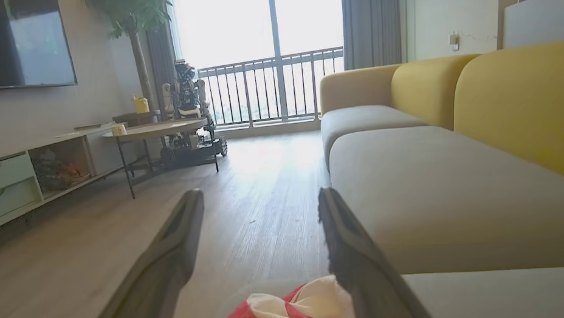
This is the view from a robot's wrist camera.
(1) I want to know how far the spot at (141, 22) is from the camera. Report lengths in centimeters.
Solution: The spot at (141, 22) sits about 307.5 centimeters away.
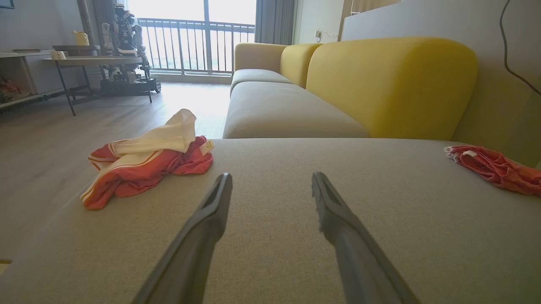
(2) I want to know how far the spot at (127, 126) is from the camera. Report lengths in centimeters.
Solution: The spot at (127, 126) sits about 165.0 centimeters away.
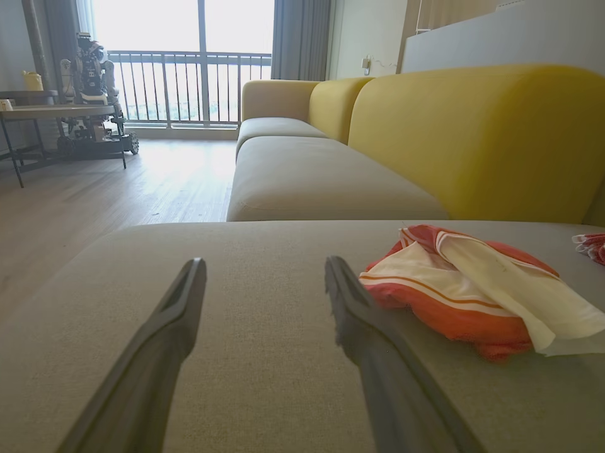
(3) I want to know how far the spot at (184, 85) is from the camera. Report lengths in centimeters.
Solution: The spot at (184, 85) sits about 375.5 centimeters away.
